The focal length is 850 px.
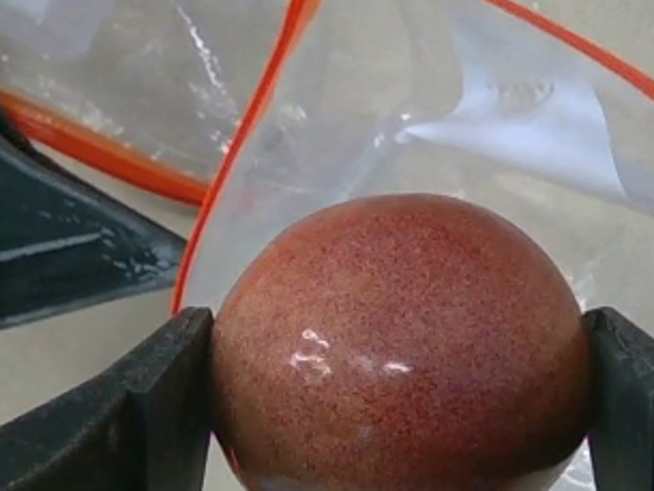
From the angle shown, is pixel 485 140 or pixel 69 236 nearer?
pixel 69 236

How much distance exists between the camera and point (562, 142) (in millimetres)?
312

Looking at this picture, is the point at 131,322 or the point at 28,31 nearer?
the point at 28,31

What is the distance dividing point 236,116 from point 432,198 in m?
0.28

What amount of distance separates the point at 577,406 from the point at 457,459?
22 mm

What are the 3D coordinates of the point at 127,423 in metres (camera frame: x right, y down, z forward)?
(-0.023, 0.021, 0.100)

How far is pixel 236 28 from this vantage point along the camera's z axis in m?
0.40

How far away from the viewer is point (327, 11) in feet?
1.22

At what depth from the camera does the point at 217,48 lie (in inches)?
16.09

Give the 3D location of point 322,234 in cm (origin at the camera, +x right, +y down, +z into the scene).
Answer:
(0.0, -0.2, 12.9)

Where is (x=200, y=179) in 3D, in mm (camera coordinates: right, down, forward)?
(-60, -32, 411)

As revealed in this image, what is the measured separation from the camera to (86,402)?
0.10 metres

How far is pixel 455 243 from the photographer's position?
0.12m

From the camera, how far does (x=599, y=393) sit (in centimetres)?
12.9

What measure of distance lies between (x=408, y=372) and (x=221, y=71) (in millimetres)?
316

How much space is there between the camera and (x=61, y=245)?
29.7 cm

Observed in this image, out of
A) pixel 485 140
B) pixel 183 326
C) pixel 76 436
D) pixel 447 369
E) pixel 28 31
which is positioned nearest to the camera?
pixel 76 436

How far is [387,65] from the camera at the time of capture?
35.6 centimetres

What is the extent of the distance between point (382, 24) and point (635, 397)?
27.5cm

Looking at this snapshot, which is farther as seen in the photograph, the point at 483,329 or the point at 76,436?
the point at 483,329

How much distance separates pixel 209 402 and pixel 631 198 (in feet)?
0.70

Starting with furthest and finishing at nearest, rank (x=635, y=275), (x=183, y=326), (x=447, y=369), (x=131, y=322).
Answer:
(x=131, y=322)
(x=635, y=275)
(x=183, y=326)
(x=447, y=369)

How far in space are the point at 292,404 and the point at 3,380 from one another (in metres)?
0.42
